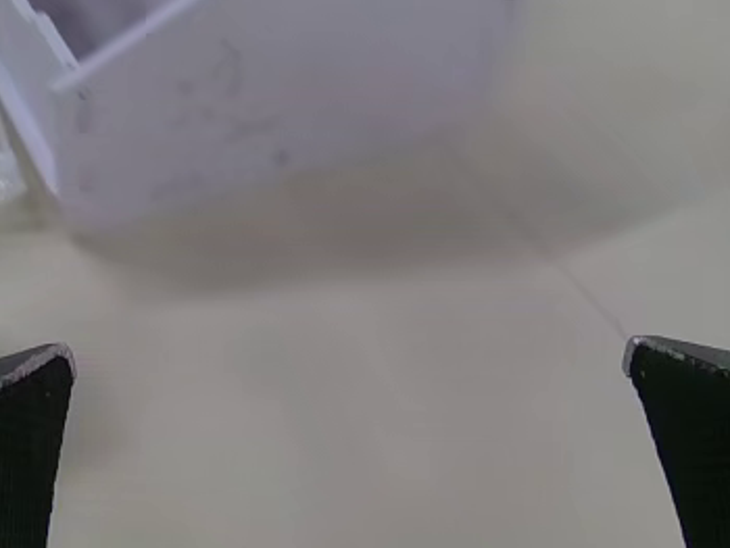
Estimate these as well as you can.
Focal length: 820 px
the spot at column 144, row 119 vs the spot at column 651, row 394 closest:
the spot at column 651, row 394
depth difference (the spot at column 509, row 21 farther than the spot at column 176, row 15):
4 inches
the spot at column 49, row 67 depth:
10 inches
